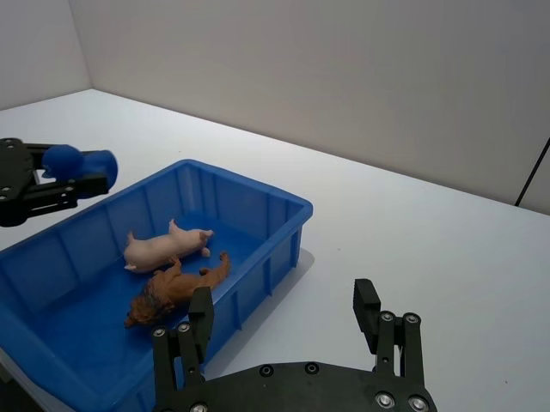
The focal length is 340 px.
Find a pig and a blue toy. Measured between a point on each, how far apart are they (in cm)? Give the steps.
Pig: pixel (143, 255), depth ≈ 32.6 cm
Blue toy: pixel (64, 162), depth ≈ 26.2 cm
Offset across the image ≈ 9.0 cm
Depth offset = 32.6 - 26.2 = 6.4 cm
Total distance = √(offset across the image² + depth offset²) = √(9.0² + 6.4²) = 11.0 cm
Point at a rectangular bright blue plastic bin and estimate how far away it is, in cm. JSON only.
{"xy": [67, 289], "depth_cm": 31.7}
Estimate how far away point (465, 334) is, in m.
0.30
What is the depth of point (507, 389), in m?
0.26
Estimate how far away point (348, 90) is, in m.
0.53
